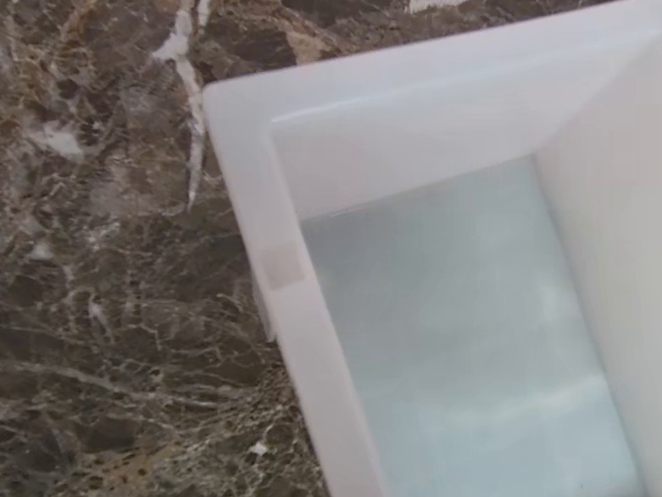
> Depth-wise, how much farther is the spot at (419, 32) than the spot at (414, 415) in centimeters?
3.1 centimeters
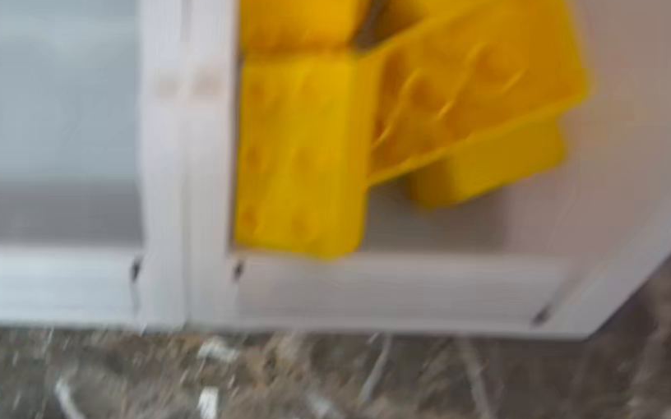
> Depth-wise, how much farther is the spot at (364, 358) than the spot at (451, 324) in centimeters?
2.8 centimeters
